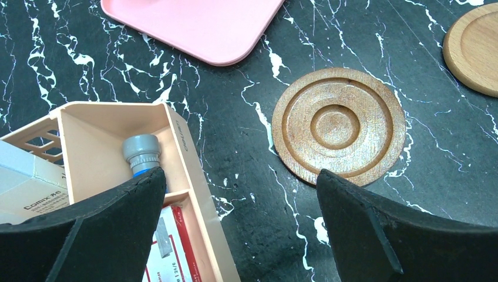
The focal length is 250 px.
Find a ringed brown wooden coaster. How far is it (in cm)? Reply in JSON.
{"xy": [339, 127], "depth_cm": 21.9}
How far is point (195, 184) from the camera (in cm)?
20.3
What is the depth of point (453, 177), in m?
0.196
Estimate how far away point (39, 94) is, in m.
0.310
